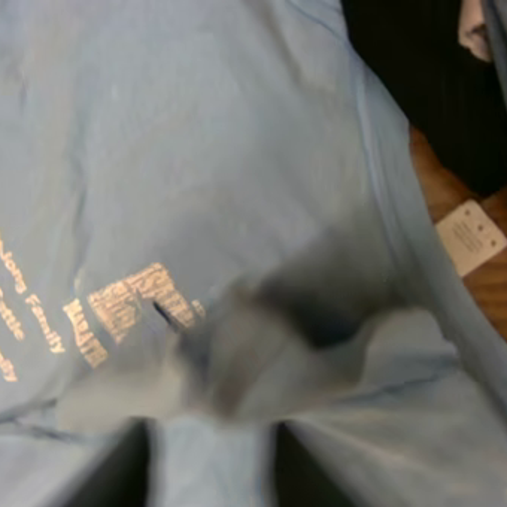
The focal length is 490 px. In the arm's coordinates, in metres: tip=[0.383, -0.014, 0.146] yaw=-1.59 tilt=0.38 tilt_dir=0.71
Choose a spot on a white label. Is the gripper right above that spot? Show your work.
White label: at (471, 236)
Going straight down, the gripper lands at: (290, 293)
Error right in the image: about 0.079 m
Error up in the image: about 0.032 m
Image right, in the arm's axes = (cos(yaw), sin(yaw)) = (cos(-1.59), sin(-1.59)) = (-0.019, -1.000)
Image up, in the arm's axes = (-sin(yaw), cos(yaw)) = (1.000, -0.019)
Move = error right * image right + error up * image up = 0.079 * (-0.019, -1.000) + 0.032 * (1.000, -0.019) = (0.030, -0.080) m
Goal = tip + move = (0.383, -0.014) + (0.030, -0.080) = (0.413, -0.094) m
Distance to move = sqrt(0.030^2 + (-0.080)^2) = 0.085 m
Lined up (within 0.02 m)? 0.085 >= 0.02, so no
